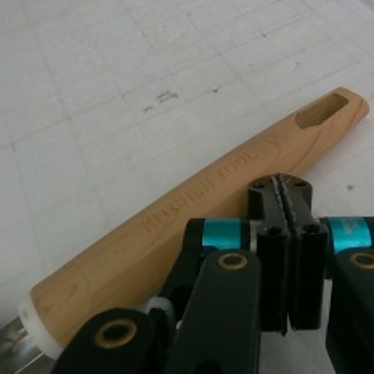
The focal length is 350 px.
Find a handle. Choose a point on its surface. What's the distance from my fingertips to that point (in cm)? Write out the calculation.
Where the fingertips would meet: at (268, 212), depth ≈ 11.2 cm
Handle: at (222, 188), depth ≈ 9.1 cm
Ahead = object depth − fingertip depth = 9.1 − 11.2 = -2.1 cm
Right of the fingertips ≈ -1.4 cm
Down from the fingertips ≈ -0.7 cm
Total distance = √(ahead² + right² + down²) = √((-2.1)² + (-1.4)² + (-0.7)²) = 2.6 cm
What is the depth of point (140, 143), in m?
0.13
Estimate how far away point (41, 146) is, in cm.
13.7
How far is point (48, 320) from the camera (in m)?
0.09
